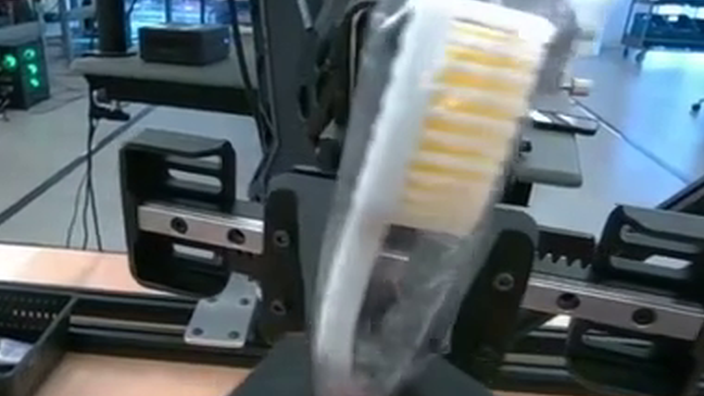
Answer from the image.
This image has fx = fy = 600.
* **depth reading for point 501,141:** 8.3 cm
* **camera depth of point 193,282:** 20.7 cm
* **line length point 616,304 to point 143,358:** 39.6 cm
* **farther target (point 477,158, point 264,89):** point 264,89
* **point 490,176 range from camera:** 8.4 cm
